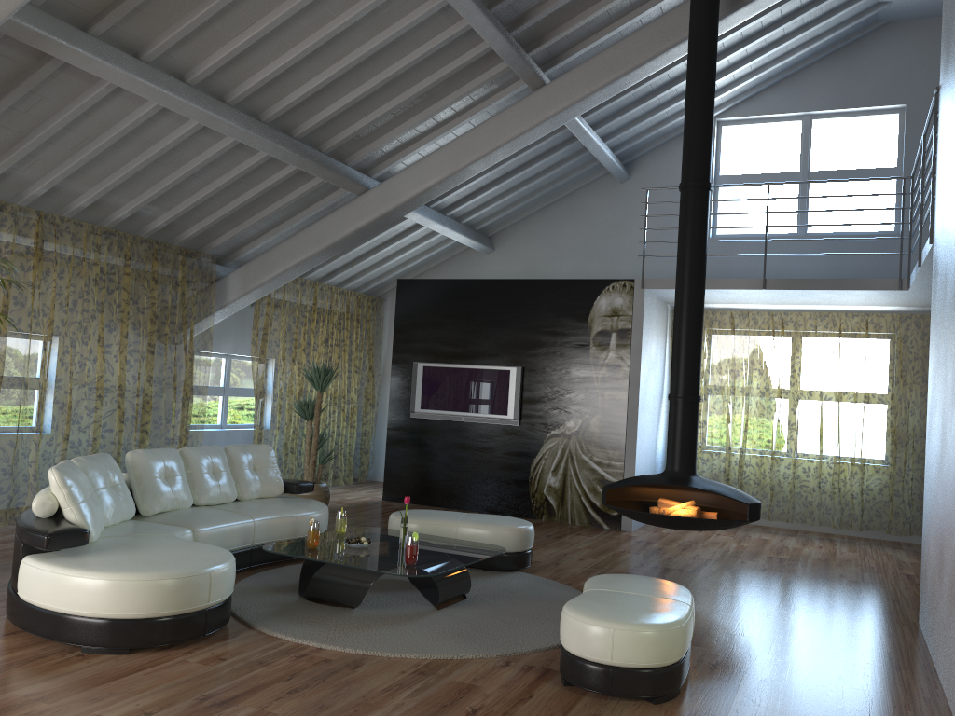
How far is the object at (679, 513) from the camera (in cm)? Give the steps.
Edges: (659, 509), (699, 512)
True size ~ 29.8 cm
Apparent size = sqrt((699 - 659)**2 + (512 - 509)**2) = 40 px
Focal length ~ 830 px
Distance = focal length * true size / apparent size = 830 * 29.8 / 40 = 618.4 cm
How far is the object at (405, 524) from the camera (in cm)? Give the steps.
Edges: (406, 495), (402, 547)
True size ~ 32.5 cm
Apparent size = sqrt((406 - 402)**2 + (547 - 495)**2) = 52 px
Distance = focal length * true size / apparent size = 830 * 32.5 / 52 = 518.8 cm
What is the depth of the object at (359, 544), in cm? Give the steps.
Edges: (344, 543), (371, 543)
True size ~ 16.8 cm
Apparent size = 371 - 344 = 27 px
Distance = focal length * true size / apparent size = 830 * 16.8 / 27 = 516.4 cm
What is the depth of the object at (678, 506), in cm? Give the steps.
Edges: (657, 506), (700, 509)
True size ~ 32.7 cm
Apparent size = sqrt((700 - 657)**2 + (509 - 506)**2) = 43 px
Distance = focal length * true size / apparent size = 830 * 32.7 / 43 = 631.2 cm
